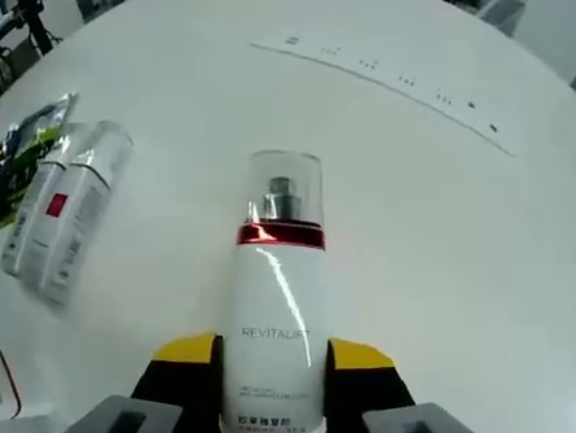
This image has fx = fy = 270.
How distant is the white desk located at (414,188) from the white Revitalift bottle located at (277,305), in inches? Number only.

5.0

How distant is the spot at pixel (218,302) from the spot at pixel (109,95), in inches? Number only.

9.1

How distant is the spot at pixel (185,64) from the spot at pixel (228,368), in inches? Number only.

10.5

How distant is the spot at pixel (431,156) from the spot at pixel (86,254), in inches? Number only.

9.9

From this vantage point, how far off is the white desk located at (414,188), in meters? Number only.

0.170

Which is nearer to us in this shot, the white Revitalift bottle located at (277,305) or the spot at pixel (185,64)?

white Revitalift bottle located at (277,305)

